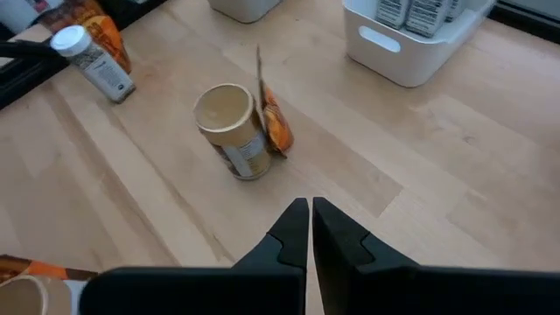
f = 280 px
To grasp the tan-topped tub, the gripper must open about 53 mm.
Along the camera's viewing axis, the white-capped jar is 380 mm out.
Measured from the camera, the tray is 318 mm away.
The real-world length of the tan-topped tub comes to approximately 112 mm.
Between the brown pouch and the tan-topped tub, the one closer to the camera is the tan-topped tub.
